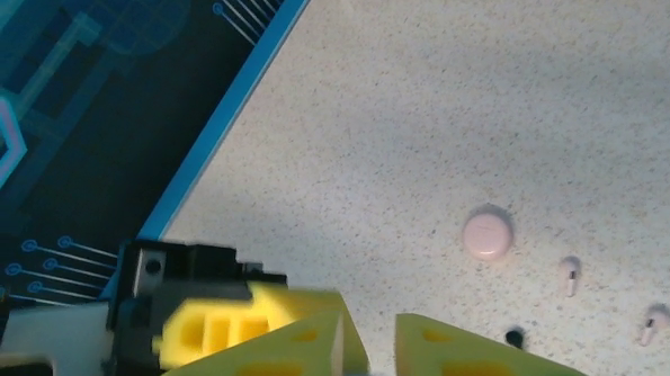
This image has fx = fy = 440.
Is the pale pink earbuds near (570, 275) found on the right side of the jaws from the camera's view? yes
What's the approach distance from the fingertips to the pink case near (487, 234) in inches? approx. 11.8 inches
Would the gripper still be short of the pale pink earbuds near (570, 275) after advancing 6 inches in the direction it points? yes
how far left or right do the fingers have to go to be in line with the pink case near (487, 234)
Measure in inches. 4.8 inches to the right
